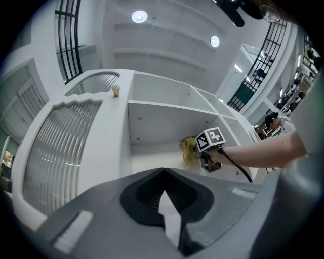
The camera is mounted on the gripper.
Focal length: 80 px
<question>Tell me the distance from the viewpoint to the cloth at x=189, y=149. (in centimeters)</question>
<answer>Maybe 40 cm.</answer>
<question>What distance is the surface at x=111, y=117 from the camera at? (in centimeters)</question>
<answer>It's 13 cm away.</answer>
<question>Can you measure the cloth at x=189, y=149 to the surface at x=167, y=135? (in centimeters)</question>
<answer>Approximately 15 cm.</answer>
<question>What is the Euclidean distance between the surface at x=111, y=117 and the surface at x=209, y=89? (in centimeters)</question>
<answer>Looks like 453 cm.</answer>
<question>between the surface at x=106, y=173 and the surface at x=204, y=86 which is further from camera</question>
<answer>It would be the surface at x=204, y=86.</answer>
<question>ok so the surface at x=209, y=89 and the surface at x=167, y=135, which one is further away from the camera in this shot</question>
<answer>The surface at x=209, y=89 is more distant.</answer>
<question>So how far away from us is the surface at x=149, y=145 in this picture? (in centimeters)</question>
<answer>39 cm or so.</answer>
